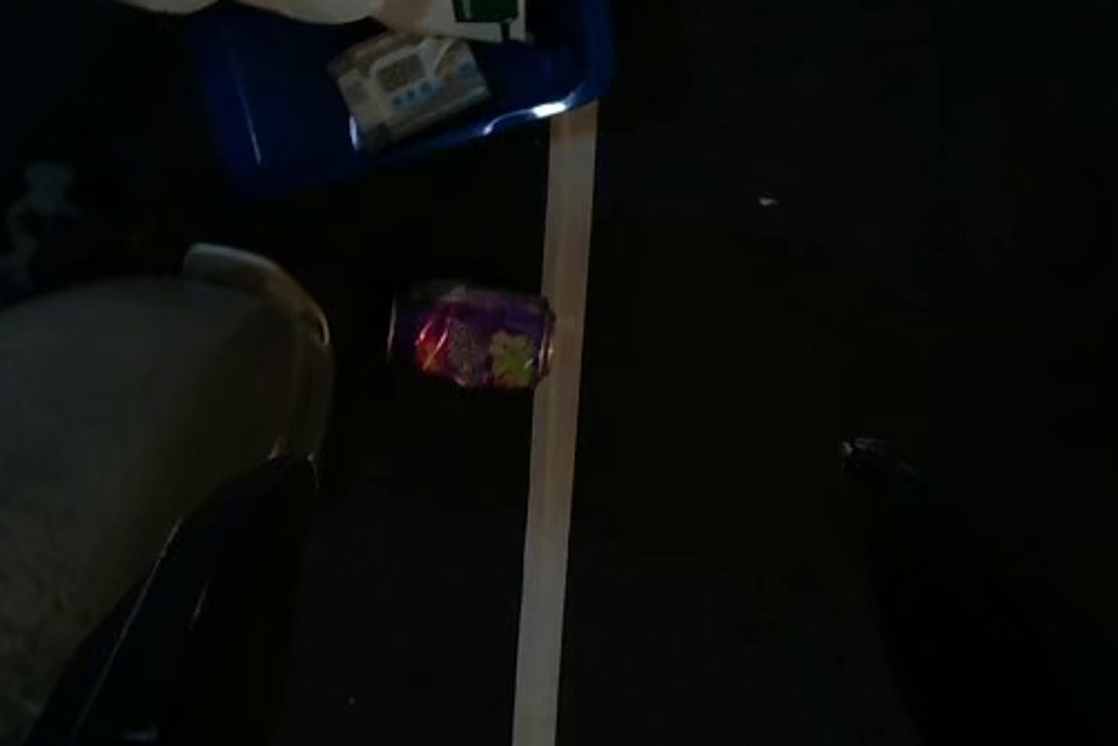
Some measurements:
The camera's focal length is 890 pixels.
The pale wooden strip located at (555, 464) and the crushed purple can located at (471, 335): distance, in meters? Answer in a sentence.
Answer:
distance from the pale wooden strip located at (555, 464) to the crushed purple can located at (471, 335) is roughly 0.125 meters
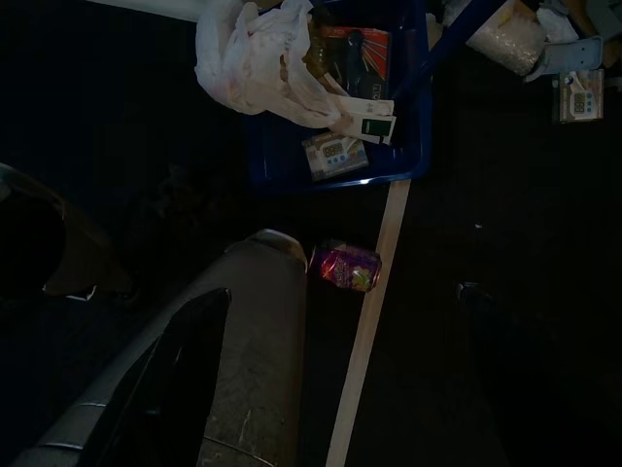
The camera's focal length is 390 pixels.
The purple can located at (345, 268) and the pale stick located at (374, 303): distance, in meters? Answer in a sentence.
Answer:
distance from the purple can located at (345, 268) to the pale stick located at (374, 303) is roughly 0.100 meters
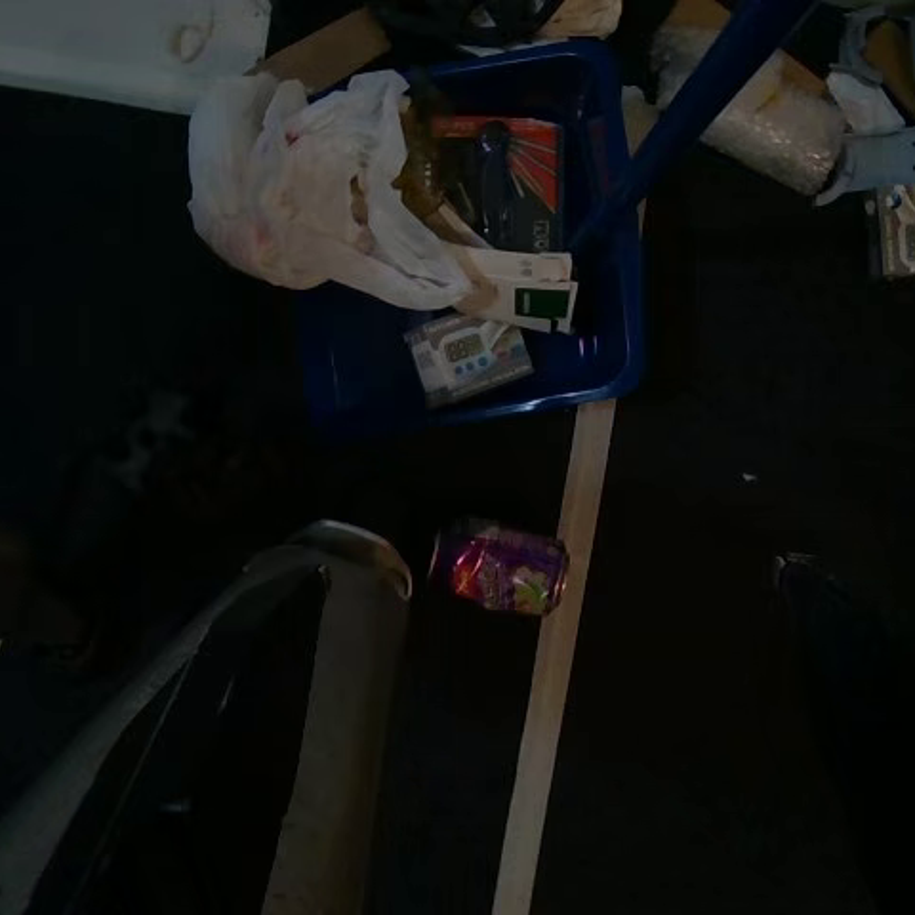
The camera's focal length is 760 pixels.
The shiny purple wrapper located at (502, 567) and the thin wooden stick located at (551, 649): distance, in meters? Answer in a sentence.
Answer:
distance from the shiny purple wrapper located at (502, 567) to the thin wooden stick located at (551, 649) is roughly 0.105 meters
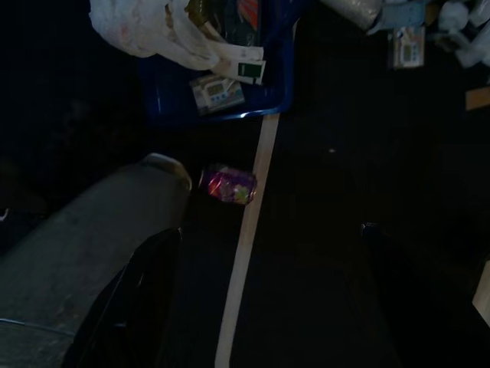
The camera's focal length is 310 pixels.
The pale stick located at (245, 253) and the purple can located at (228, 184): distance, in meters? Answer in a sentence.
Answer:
distance from the pale stick located at (245, 253) to the purple can located at (228, 184) is roughly 0.169 meters
